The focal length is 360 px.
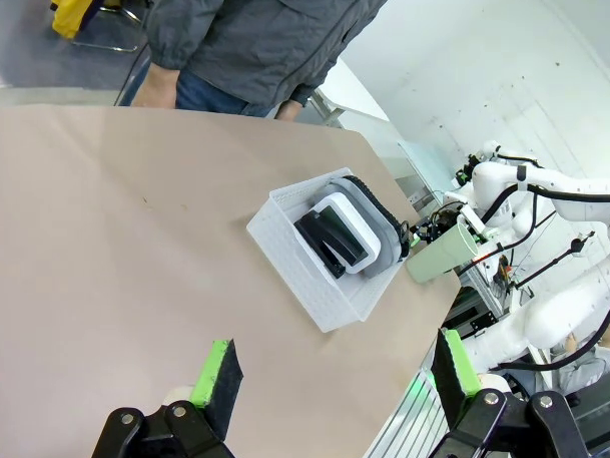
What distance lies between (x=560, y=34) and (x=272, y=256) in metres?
3.783

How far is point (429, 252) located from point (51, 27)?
223.0 cm

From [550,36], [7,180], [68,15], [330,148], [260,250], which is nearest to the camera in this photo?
[7,180]

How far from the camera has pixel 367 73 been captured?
3.242 m

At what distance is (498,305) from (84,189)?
1985mm

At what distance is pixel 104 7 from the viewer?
182.3 centimetres

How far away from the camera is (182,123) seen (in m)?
0.550

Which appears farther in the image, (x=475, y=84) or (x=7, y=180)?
(x=475, y=84)

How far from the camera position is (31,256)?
0.915 feet

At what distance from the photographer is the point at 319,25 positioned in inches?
24.59

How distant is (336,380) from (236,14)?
0.621 meters

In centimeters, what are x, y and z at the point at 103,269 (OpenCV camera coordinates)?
(-20.7, 4.1, 33.3)

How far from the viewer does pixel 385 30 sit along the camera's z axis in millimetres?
2812

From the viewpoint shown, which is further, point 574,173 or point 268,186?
point 574,173

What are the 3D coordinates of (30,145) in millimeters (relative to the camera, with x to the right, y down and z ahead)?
(-320, -98, 330)

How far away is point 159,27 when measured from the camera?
505mm

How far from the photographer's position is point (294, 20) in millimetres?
594

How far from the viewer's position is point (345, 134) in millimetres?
1030

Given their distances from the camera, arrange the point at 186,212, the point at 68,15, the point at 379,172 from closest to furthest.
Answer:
the point at 186,212 → the point at 379,172 → the point at 68,15

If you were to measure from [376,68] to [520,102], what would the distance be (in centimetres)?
144.7

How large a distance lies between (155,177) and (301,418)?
1.172ft

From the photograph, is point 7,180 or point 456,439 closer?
point 456,439

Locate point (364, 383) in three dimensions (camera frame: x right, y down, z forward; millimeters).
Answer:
(88, 230, 504)
